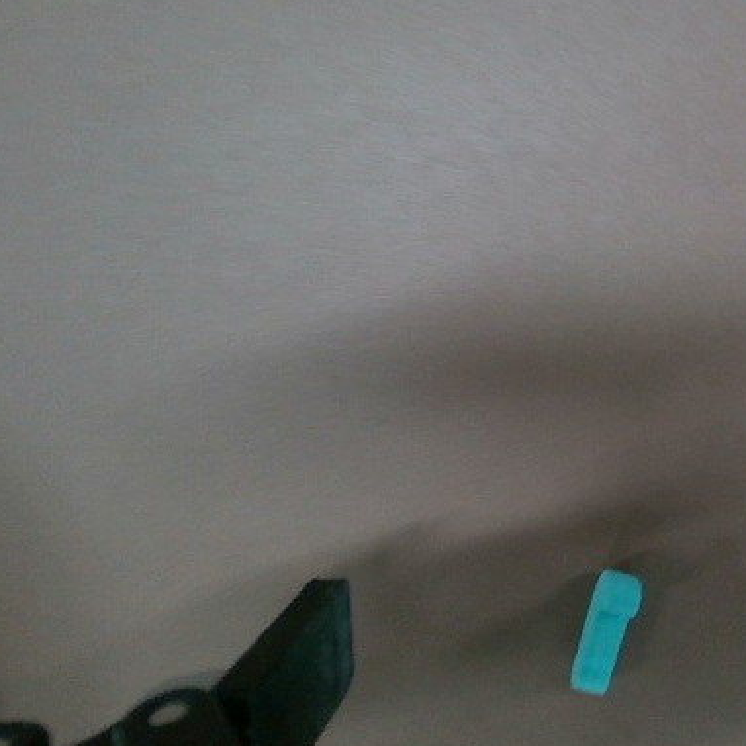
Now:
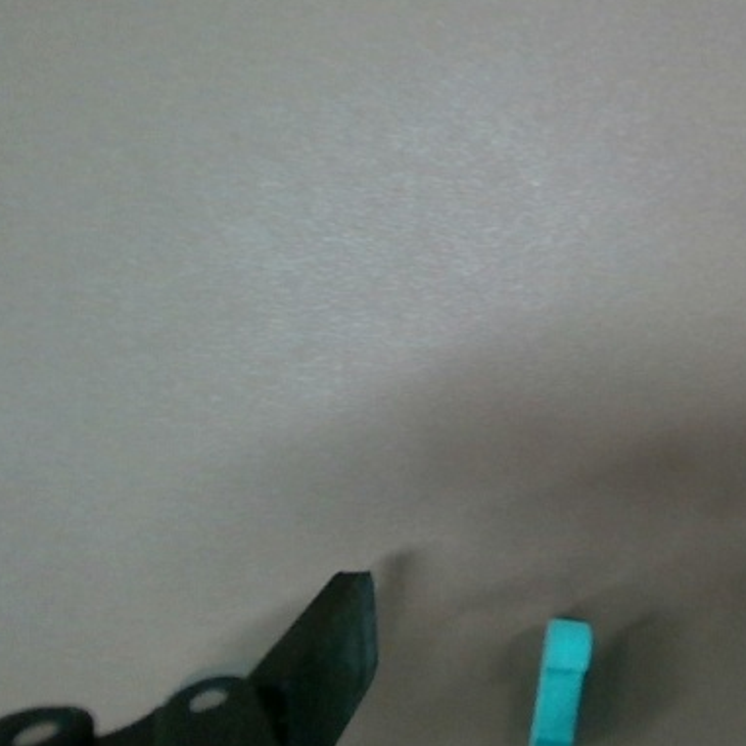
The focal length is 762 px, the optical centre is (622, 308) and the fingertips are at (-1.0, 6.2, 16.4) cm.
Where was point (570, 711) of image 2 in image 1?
[614, 647]
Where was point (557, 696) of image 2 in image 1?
[602, 633]
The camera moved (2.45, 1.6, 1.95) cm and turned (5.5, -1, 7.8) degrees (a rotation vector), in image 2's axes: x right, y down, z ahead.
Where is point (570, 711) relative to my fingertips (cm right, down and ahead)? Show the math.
Same point in image 1: (614, 647)
Lens distortion: small
With the camera's turn undone = (614, 647) rotated by (-5.5, 1, -7.8) degrees = (681, 736)
Disparity in x = 681 - 570 = 111 px
Pixels from centre = 681 - 622 = 59 px
Depth = (focal length * move right - pixels from centre * move ahead) / disparity = (762 * 2.45 - 59 * 1.95) / 111 = (1866.9 - 115.05) / 111 = 1751.85 / 111 = 15.8 cm
Right of the camera = (x - centre x) * depth / focal length = (570 - 622) * 15.8 / 762 = -1.1 cm
Down from the camera = (y - centre y) * depth / focal length = (711 - 308) * 15.8 / 762 = 8.4 cm
From the fingertips = (right, down, depth) - fingertips = (-1.1, 8.4, 15.8) - (-1.0, 6.2, 16.4) = (-0.1, 2.2, -0.6) cm
Would the fingertips close on that exact spot? no
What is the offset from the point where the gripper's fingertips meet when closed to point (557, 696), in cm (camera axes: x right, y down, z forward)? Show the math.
Same point in image 1: (602, 633)
Lens distortion: small
With the camera's turn undone = (602, 633) rotated by (-5.5, 1, -7.8) degrees = (666, 722)
Disparity in x = 666 - 557 = 109 px
Pixels from centre = 666 - 622 = 44 px
Depth = (focal length * move right - pixels from centre * move ahead) / disparity = (762 * 2.45 - 44 * 1.95) / 109 = (1866.9 - 85.8) / 109 = 1781.1 / 109 = 16.3 cm
Right of the camera = (x - centre x) * depth / focal length = (557 - 622) * 16.3 / 762 = -1.4 cm
Down from the camera = (y - centre y) * depth / focal length = (696 - 308) * 16.3 / 762 = 8.3 cm
From the fingertips = (right, down, depth) - fingertips = (-1.4, 8.3, 16.3) - (-1.0, 6.2, 16.4) = (-0.4, 2.1, -0.1) cm
Would the fingertips close on that exact spot? no
